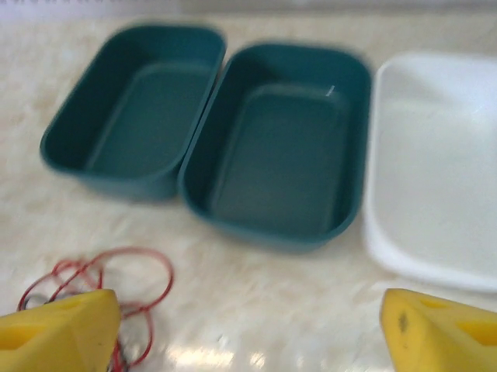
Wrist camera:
Edge to edge, how wide is the teal plastic tray @ x=273, y=168? Answer in metres. Digits only.
Answer: 0.162
For this image, determine the depth of the white tray @ x=430, y=201. Answer in metres. Digits only.
Answer: 0.316
